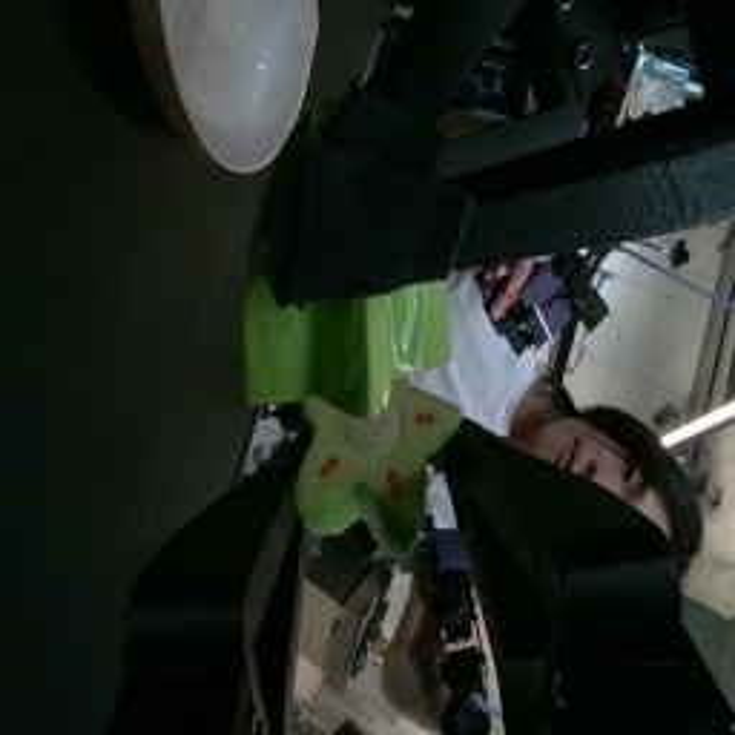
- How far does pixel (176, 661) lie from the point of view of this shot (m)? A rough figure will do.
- 0.07m
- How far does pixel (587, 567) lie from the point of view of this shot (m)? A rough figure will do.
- 0.07m
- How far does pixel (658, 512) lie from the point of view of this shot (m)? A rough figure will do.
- 0.60m
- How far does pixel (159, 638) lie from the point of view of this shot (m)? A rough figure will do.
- 0.07m
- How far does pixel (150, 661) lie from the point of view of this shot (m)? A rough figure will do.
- 0.07m
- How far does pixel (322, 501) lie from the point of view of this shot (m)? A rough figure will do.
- 0.11m
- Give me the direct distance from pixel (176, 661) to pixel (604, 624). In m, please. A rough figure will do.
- 0.07m
